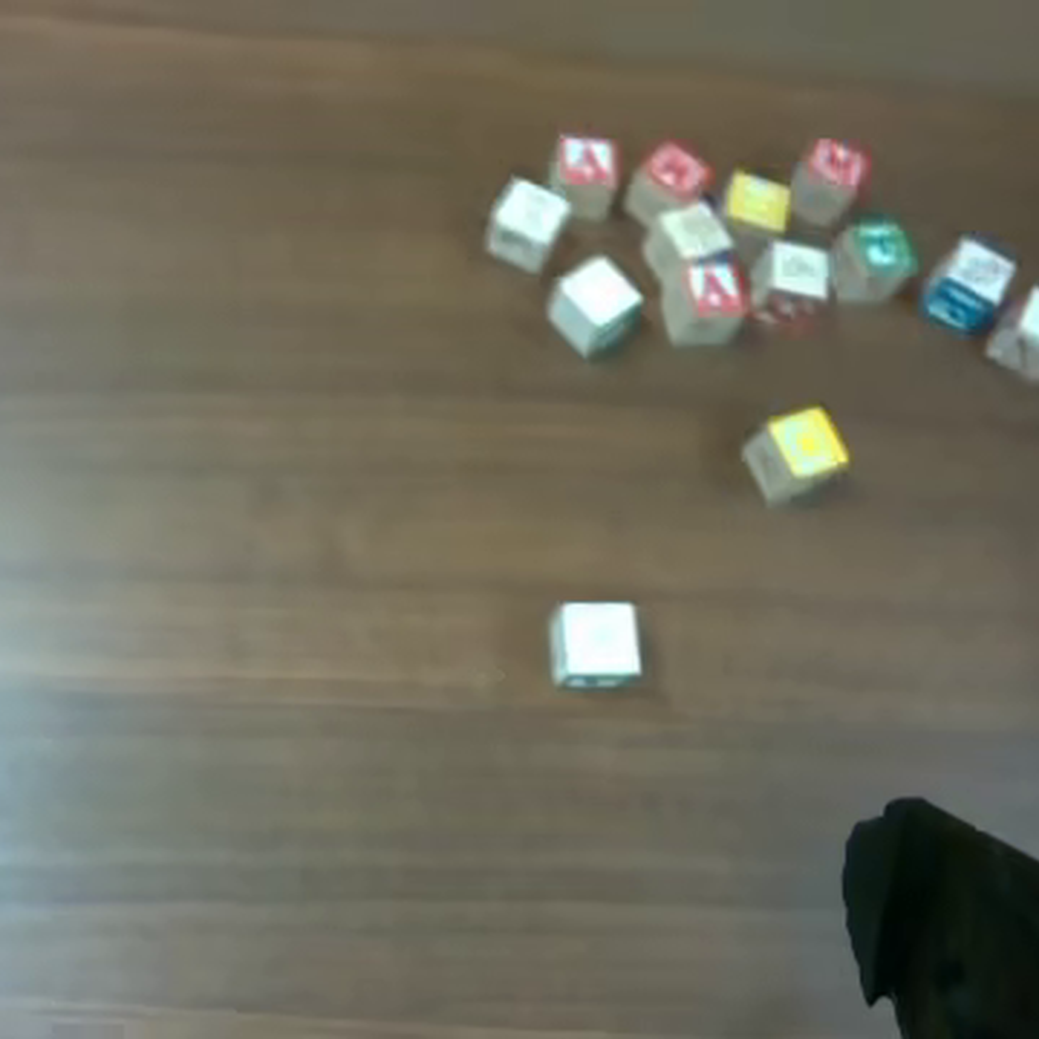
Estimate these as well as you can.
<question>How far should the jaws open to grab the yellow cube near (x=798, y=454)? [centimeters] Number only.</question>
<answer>4</answer>
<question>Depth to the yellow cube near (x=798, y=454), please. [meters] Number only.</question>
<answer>0.44</answer>
